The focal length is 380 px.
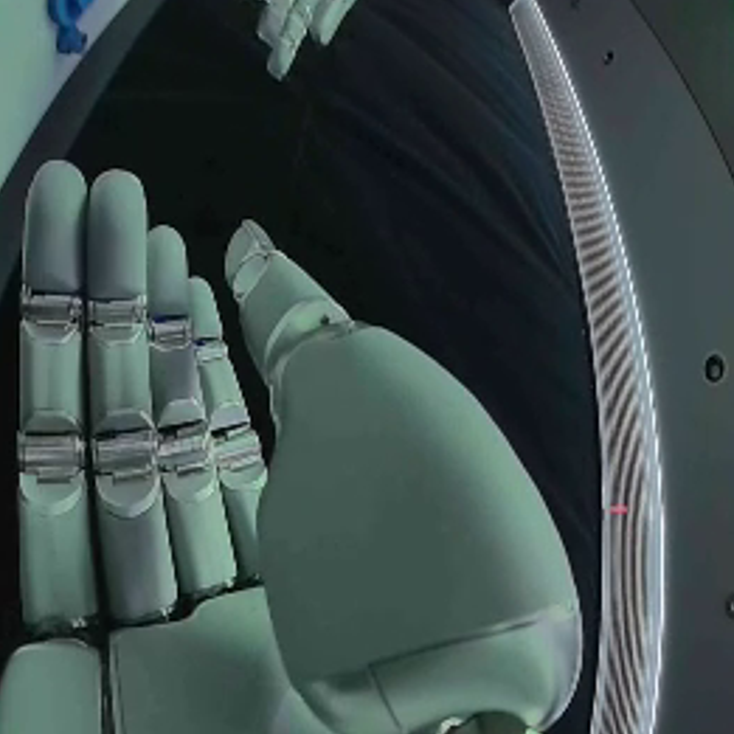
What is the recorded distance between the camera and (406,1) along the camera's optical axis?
5.278 ft

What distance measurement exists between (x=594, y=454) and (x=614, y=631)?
0.536m

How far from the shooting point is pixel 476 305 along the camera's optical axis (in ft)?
3.716

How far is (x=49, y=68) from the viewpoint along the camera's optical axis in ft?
0.682

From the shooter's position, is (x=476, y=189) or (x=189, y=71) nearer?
(x=189, y=71)

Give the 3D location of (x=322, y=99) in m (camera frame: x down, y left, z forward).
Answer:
(-0.630, 0.114, 1.011)

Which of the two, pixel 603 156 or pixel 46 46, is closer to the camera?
pixel 46 46

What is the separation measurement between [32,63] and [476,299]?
112.4 cm

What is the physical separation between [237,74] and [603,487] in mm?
1636

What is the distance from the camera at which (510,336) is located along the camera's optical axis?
3.924 feet

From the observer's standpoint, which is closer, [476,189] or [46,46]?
[46,46]

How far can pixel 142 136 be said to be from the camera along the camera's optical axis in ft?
2.198

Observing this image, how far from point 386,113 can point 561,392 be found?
97.5 centimetres

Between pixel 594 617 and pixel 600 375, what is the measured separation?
0.772 m

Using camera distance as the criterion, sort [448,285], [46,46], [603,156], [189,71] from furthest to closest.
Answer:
[603,156] → [448,285] → [189,71] → [46,46]

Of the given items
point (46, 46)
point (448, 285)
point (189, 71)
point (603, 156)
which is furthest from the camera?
point (603, 156)

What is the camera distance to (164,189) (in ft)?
2.204

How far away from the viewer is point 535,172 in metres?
1.725

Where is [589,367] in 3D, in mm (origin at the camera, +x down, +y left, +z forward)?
(2, -945, 1490)

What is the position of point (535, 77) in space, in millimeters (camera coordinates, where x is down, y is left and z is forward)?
(-1573, -1224, 2248)

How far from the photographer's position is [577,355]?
1446 millimetres

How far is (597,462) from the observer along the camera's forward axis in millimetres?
1349

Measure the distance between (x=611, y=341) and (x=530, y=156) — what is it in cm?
83.2
